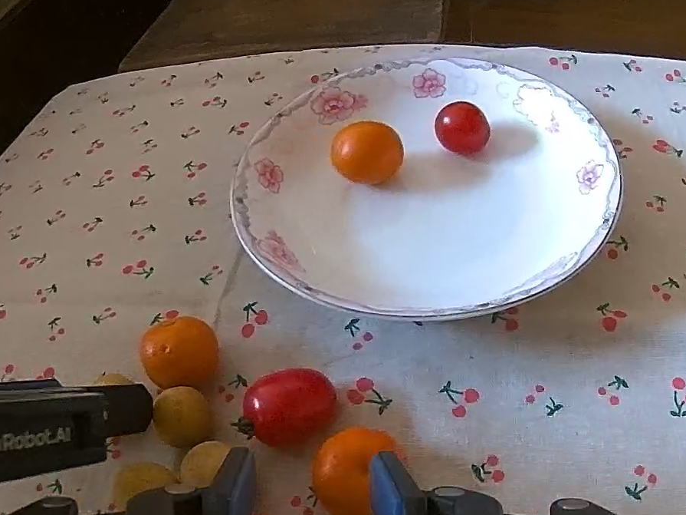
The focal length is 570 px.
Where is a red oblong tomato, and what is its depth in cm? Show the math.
Pixel: (288, 407)
Edge pixels: (253, 430), (329, 380)
Span in the image = sqrt((329 - 253)^2 + (430 - 380)^2) = 91 px
Actual span: about 3.5 cm
Depth = focal length * actual span / span in the image = 570 * 3.5 / 91 = 21.9 cm
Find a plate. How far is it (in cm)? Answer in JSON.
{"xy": [428, 264], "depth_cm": 25.7}
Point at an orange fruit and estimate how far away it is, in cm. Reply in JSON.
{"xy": [346, 474], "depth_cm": 19.4}
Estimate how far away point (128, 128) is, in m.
0.392
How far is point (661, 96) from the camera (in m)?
0.293
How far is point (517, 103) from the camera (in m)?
0.286
